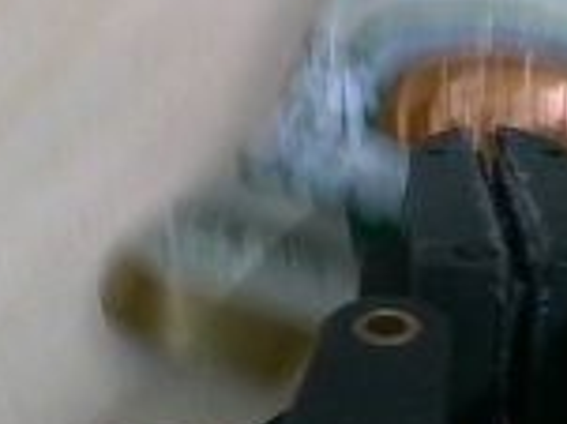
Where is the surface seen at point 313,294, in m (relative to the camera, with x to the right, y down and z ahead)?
(0.005, 0.012, 0.122)

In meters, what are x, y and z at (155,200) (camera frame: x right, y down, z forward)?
(-0.021, -0.002, 0.145)

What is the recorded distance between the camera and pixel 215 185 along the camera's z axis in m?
0.145

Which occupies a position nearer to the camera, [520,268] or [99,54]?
[520,268]

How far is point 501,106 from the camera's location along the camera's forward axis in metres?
0.124

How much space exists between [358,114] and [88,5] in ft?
0.191

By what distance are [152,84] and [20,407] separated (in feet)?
0.188

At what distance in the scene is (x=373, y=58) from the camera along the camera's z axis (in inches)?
5.20

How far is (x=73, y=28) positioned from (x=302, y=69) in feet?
0.140

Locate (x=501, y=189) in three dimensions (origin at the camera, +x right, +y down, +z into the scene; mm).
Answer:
(26, -3, 94)

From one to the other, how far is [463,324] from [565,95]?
0.061 meters

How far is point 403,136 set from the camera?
12.5 centimetres

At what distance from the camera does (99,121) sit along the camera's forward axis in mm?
149

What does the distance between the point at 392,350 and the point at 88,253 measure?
0.279ft

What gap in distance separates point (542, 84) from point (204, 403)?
0.075 metres

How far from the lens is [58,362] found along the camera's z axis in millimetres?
141

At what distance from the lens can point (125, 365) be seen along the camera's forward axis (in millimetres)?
140

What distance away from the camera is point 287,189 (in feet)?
0.458

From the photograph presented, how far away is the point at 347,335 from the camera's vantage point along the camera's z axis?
2.86 inches
